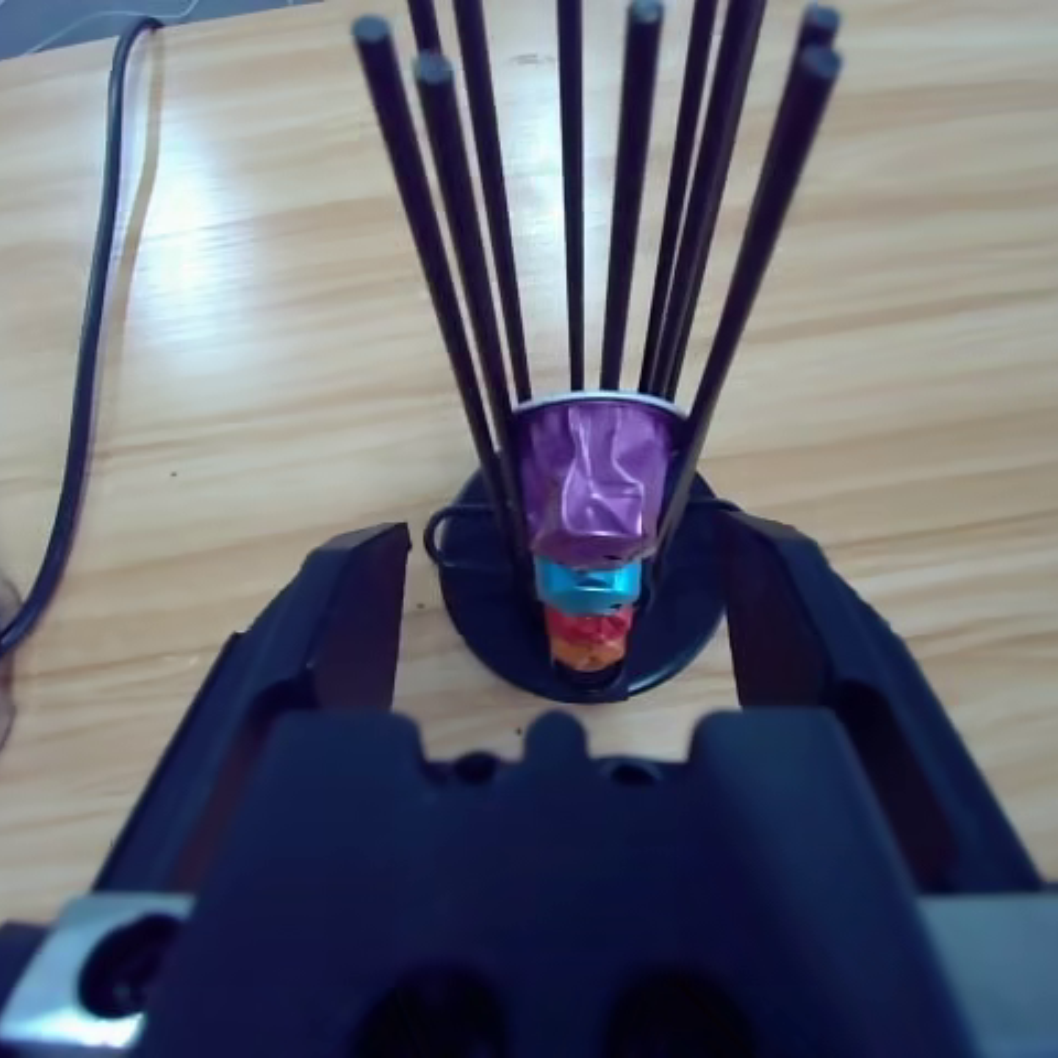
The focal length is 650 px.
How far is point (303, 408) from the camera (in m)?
0.278
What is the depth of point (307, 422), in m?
0.276
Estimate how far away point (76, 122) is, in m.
0.340
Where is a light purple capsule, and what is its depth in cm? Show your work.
Position in the image: (596, 450)
Edge pixels: (598, 393), (598, 567)
Size in the image = 567 − 393 = 174 px
Physical size ≈ 3.1 cm
Depth = focal length × physical size / size in the image = 650 × 3.1 / 174 = 11.6 cm
